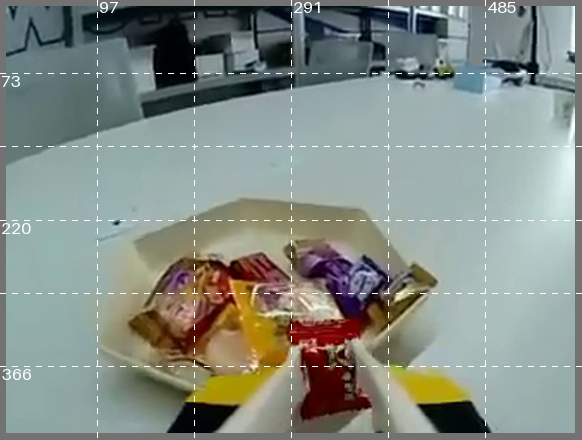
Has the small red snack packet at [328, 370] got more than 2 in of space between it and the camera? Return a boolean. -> True
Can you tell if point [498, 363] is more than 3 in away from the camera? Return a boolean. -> True
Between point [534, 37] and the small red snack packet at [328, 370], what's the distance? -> My estimate is 86.7 in.
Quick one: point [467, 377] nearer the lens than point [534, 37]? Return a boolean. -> True
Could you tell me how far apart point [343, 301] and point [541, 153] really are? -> They're about 20.7 in apart.
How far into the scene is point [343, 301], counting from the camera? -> About 8.1 in from the camera.
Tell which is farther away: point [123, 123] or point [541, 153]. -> The more distant is point [123, 123].
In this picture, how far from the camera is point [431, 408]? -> I'd estimate 2.9 in.
